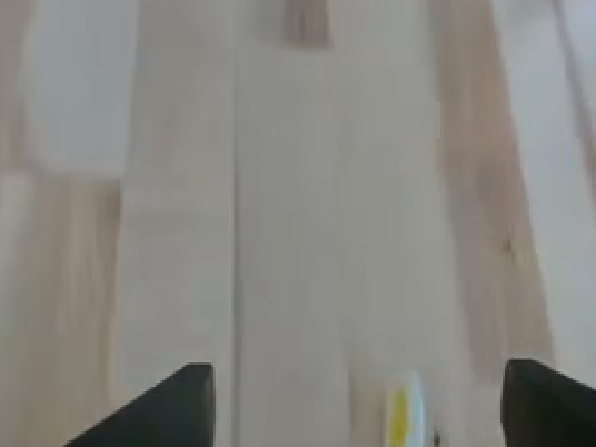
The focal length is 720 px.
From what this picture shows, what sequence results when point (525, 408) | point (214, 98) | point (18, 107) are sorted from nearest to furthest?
1. point (525, 408)
2. point (18, 107)
3. point (214, 98)

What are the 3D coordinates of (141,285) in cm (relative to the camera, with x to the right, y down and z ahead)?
(-5.7, 2.3, 26.4)

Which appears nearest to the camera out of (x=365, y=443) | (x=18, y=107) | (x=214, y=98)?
(x=365, y=443)

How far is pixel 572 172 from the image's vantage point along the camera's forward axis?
34.4cm

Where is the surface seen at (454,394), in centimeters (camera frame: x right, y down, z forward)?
(6.0, 6.6, 27.5)

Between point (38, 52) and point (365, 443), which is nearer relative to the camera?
point (365, 443)

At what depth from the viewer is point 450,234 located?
0.309 m

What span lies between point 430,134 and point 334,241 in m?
0.077

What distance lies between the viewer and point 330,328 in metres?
0.275

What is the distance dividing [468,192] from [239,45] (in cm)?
12.2

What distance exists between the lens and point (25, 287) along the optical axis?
0.252 metres

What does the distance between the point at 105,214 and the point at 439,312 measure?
0.448 ft

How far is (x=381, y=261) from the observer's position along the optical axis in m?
0.294

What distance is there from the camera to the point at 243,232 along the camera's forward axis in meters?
0.284

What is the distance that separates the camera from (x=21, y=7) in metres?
0.307

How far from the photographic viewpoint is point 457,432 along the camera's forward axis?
26.7 centimetres

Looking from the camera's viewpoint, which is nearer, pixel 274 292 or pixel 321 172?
pixel 274 292

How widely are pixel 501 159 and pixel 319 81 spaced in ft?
0.301

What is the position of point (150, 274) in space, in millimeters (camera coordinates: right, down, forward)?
(-55, 19, 266)

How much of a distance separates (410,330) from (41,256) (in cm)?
14.2

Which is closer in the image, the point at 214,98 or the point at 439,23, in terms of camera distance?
the point at 214,98

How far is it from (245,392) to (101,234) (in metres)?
0.080

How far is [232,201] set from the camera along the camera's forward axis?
0.290 metres
